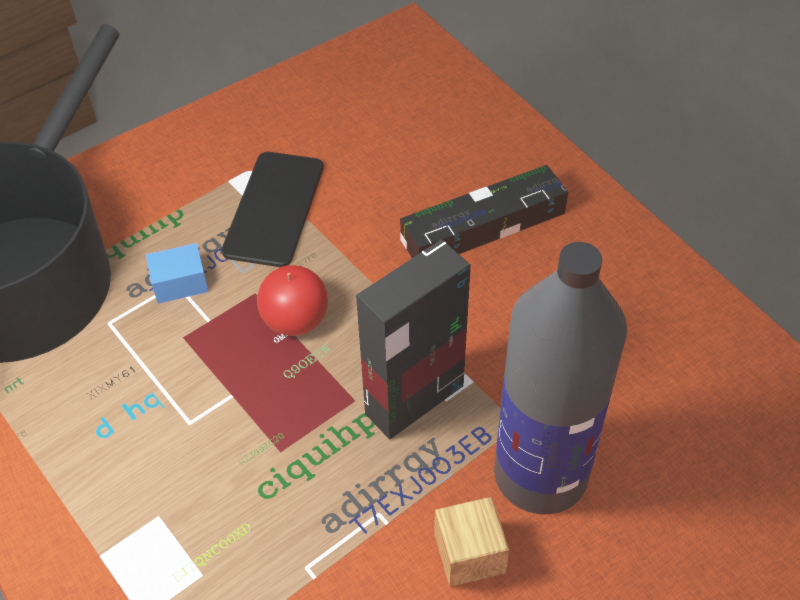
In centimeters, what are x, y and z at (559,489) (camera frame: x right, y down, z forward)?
(13.9, 16.5, 94.7)

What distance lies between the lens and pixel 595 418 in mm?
869

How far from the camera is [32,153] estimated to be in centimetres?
112.3

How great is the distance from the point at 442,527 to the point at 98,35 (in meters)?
0.653

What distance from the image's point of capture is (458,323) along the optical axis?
972 mm

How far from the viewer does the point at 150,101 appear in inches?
95.70

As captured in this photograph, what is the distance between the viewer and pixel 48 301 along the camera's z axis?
1.050 metres

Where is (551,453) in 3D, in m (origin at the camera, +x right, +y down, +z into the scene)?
(0.125, 0.126, 0.896)

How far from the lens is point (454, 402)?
1057mm

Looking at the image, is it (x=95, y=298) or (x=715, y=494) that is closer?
(x=715, y=494)

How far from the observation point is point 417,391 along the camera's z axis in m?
1.005

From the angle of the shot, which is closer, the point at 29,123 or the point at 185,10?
the point at 29,123

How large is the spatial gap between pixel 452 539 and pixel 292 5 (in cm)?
196.6

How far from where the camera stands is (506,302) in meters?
1.130

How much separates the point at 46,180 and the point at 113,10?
63.53 inches

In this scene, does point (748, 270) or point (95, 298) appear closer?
point (95, 298)
